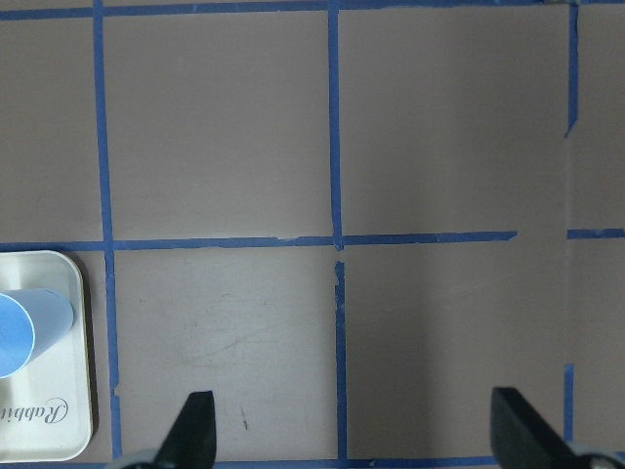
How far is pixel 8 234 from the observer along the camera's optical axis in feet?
1.56

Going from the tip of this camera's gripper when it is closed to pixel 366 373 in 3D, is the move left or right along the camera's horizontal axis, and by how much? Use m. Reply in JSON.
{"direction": "right", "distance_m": 0.042}

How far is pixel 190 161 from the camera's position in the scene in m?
0.47

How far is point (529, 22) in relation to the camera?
459mm

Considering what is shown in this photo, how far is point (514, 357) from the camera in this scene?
18.82 inches

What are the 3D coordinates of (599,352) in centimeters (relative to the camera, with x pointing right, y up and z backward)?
(30.0, -12.2, -47.7)

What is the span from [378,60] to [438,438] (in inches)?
15.81

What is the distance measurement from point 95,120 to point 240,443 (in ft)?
1.22

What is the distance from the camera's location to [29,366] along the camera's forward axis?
47.8cm

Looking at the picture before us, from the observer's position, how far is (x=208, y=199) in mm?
471

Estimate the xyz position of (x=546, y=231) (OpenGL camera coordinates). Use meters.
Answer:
(0.240, 0.006, -0.471)

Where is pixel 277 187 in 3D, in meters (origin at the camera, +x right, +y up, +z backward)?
(-0.039, 0.051, -0.470)

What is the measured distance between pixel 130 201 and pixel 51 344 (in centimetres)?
15.9

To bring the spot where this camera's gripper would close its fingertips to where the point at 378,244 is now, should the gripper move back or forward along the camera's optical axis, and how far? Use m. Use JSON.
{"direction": "forward", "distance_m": 0.312}

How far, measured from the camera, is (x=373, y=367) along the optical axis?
480 millimetres

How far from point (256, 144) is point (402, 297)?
0.22 metres

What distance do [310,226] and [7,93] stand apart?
0.34 meters

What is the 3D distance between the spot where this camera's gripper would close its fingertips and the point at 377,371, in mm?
335

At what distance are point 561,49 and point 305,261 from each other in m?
0.34

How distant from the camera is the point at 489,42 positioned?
0.46 m

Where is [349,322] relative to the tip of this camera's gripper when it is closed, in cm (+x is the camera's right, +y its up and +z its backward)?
(2.3, -3.4, -31.7)

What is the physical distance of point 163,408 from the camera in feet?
1.59
